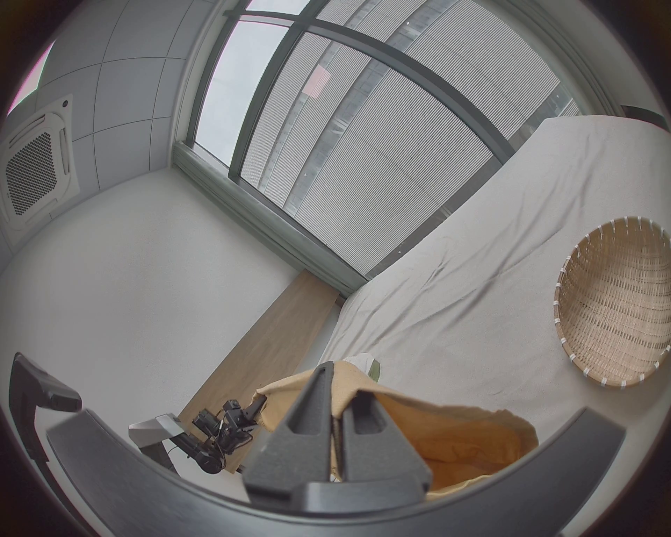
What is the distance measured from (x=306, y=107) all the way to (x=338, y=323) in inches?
63.26

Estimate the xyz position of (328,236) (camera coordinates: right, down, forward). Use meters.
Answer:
(-0.053, -0.276, 1.521)

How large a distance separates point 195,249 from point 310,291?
1013 mm

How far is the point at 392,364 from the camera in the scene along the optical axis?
0.56 meters

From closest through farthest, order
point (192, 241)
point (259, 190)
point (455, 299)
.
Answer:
point (455, 299) < point (192, 241) < point (259, 190)

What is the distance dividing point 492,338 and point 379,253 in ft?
3.71

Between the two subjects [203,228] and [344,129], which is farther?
[203,228]

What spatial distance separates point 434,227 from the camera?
1.11 m

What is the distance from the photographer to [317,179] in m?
1.30

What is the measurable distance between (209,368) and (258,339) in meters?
0.34

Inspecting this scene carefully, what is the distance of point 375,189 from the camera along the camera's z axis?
46.28 inches

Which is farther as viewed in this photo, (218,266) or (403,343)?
(218,266)

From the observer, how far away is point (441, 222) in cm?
107.2

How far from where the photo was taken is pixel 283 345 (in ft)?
3.63

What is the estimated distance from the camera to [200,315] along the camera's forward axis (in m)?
0.98

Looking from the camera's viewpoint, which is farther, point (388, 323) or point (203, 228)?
point (203, 228)

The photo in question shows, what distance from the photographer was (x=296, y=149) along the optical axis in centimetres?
122.4

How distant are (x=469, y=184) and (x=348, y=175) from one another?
0.80m

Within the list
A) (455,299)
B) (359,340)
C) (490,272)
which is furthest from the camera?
(359,340)

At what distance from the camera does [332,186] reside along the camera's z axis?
1.28 m

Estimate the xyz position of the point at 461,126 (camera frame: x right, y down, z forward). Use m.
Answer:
(0.747, -0.840, 0.753)

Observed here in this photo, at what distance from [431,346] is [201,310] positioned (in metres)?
1.28

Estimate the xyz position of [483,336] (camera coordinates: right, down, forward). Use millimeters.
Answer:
(350, 159, 337)
